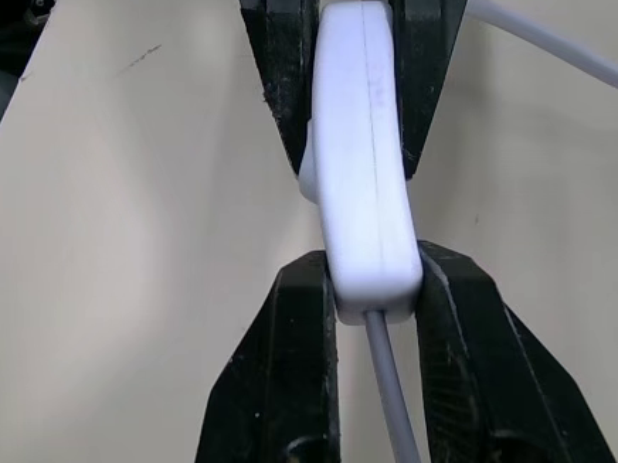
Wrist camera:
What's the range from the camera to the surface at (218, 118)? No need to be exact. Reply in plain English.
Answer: The surface at (218, 118) sits about 20 cm away.
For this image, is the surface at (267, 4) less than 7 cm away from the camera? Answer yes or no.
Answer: no
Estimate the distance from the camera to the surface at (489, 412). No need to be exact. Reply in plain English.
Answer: Looks like 6 cm.
